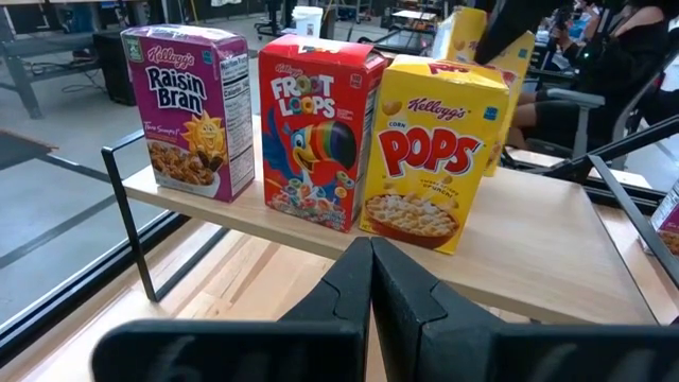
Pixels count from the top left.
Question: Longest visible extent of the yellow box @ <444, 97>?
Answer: 12.2 cm

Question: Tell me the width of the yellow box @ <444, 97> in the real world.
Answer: 7.1 cm

